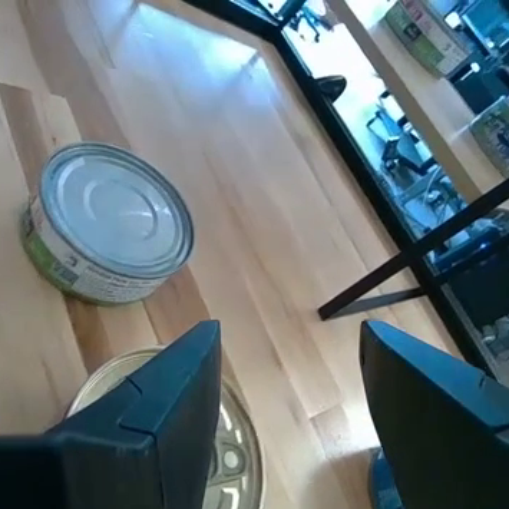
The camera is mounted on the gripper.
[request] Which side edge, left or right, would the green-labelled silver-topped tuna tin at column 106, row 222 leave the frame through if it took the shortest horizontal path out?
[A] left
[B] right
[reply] A
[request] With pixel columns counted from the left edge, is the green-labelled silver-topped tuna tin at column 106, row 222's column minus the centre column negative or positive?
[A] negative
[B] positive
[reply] A
